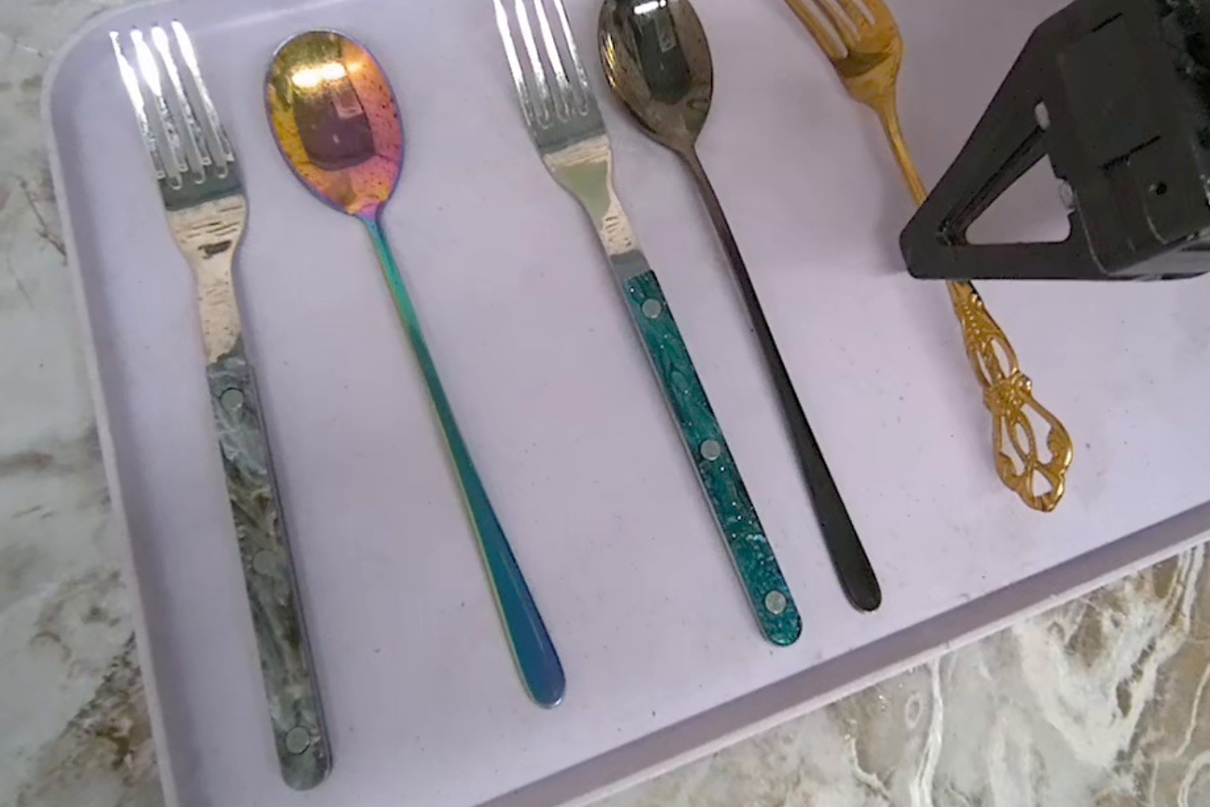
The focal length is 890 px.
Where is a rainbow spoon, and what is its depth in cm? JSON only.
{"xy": [332, 105], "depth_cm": 27.4}
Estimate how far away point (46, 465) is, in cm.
25.4
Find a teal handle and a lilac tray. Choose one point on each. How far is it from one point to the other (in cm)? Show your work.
Teal handle: pixel (761, 578), depth: about 25.6 cm
Lilac tray: pixel (1201, 381), depth: about 29.8 cm
Offset in the image plane: about 16.2 cm
Depth offset = 29.8 - 25.6 = 4.2 cm
Distance = sqrt(offset in the image plane^2 + depth offset^2) = sqrt(16.2^2 + 4.2^2) = 16.7 cm
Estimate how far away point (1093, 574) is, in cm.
27.3
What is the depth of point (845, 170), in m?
0.309
